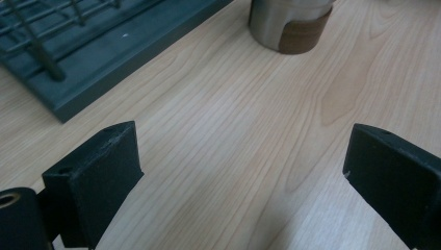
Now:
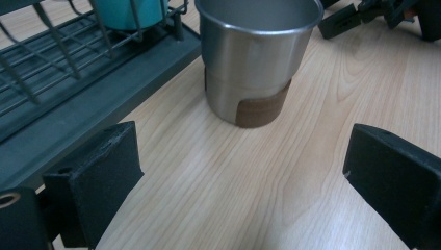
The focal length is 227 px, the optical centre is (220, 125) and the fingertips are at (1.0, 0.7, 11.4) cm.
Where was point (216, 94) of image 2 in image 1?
[263, 18]
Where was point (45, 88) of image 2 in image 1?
out of view
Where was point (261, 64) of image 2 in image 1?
out of view
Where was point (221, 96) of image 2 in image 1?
[267, 19]
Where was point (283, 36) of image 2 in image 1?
out of view
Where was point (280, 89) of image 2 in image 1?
[322, 14]
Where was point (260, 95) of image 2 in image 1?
[305, 16]
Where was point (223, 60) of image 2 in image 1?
out of view
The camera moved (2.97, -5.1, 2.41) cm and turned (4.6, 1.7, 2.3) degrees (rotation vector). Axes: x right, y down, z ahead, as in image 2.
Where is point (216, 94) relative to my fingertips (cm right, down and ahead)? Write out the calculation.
In image 1: (263, 18)
Lens distortion: small
With the camera's turn undone = (263, 18) rotated by (-4.6, -1.7, -2.3) degrees = (251, 39)
Shift in y = 39 - 94 = -55 px
Pixels from centre = 39 - 125 = -86 px
Depth = (focal length × move down - pixels from centre × move ahead) / shift = (227 × (-5.1) - (-86) × 2.41) / (-55) = (-1157.7 - (-207.26)) / (-55) = -950.44 / (-55) = 17.3 cm
Right of the camera = (x - centre x) × depth / focal length = (216 - 220) × 17.3 / 227 = -0.3 cm
Down from the camera = (y - centre y) × depth / focal length = (94 - 125) × 17.3 / 227 = -2.4 cm
From the fingertips = (right, down, depth) - fingertips = (-0.3, -2.4, 17.3) - (1.0, 0.7, 11.4) = (-1.3, -3.1, 5.9) cm
Between the fingers? no
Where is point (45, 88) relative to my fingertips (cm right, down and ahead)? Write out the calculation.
In image 1: out of view, so can't triangulate
Depth by eye ≈ 13.6 cm
Right of the camera ≈ -10.7 cm
Down from the camera ≈ -2.3 cm
From the fingertips = (right, down, depth) - fingertips = (-10.7, -2.3, 13.6) - (1.0, 0.7, 11.4) = (-11.7, -3.0, 2.2) cm
Between the fingers? no
